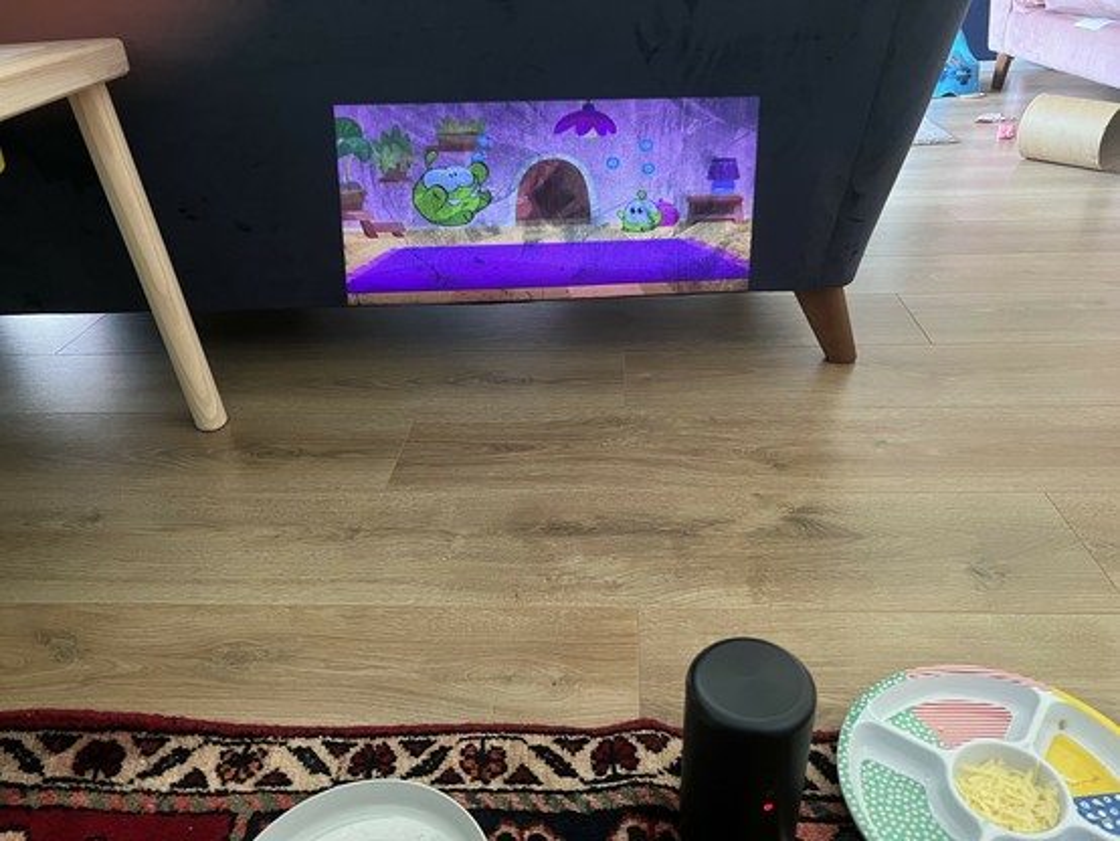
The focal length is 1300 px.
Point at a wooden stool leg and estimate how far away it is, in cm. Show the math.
Pixel: (148, 251)
Endpoints: (87, 89), (213, 429)
Size in the image = sqrt((213 - 87)^2 + (429 - 89)^2) = 363 px
Real size ≈ 45.0 cm
Depth = focal length * real size / size in the image = 1300 * 45.0 / 363 = 161.2 cm
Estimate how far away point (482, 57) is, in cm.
159.2
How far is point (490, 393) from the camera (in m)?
1.850
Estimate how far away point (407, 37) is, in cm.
157.2
